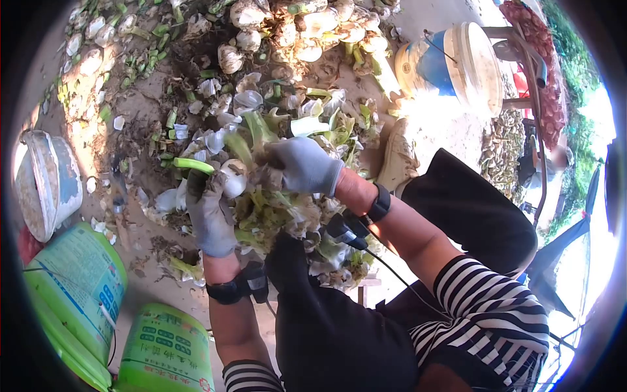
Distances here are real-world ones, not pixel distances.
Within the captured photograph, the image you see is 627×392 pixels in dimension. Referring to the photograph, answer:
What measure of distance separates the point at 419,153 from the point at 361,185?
43.5 cm

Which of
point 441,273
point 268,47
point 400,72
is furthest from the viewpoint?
point 400,72

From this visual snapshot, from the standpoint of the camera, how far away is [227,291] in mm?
246

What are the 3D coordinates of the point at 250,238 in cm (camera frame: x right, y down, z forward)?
(-12.4, 9.4, 35.9)

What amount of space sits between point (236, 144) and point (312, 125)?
14.5 centimetres

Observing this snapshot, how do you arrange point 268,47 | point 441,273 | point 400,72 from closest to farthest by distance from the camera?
point 441,273
point 268,47
point 400,72

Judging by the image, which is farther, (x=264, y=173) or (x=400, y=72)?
(x=400, y=72)

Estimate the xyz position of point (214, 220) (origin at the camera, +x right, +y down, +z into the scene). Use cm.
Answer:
(-13.1, 4.0, 23.3)

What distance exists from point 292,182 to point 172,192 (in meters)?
0.288

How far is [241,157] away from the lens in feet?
0.926

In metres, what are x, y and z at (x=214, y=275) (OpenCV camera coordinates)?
(-0.143, 0.123, 0.239)

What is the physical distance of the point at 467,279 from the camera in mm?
169

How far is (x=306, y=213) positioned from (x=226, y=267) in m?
0.178

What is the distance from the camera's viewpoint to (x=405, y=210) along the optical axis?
277 mm

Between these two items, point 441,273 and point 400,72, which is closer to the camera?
point 441,273

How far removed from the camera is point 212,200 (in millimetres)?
229

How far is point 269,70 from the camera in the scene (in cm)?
34.2

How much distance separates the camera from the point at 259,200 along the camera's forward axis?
334 mm

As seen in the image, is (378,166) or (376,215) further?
(378,166)

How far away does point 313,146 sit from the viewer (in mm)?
279

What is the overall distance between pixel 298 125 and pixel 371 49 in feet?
0.815

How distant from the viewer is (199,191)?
0.785 feet

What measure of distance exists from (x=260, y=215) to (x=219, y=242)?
3.89 inches
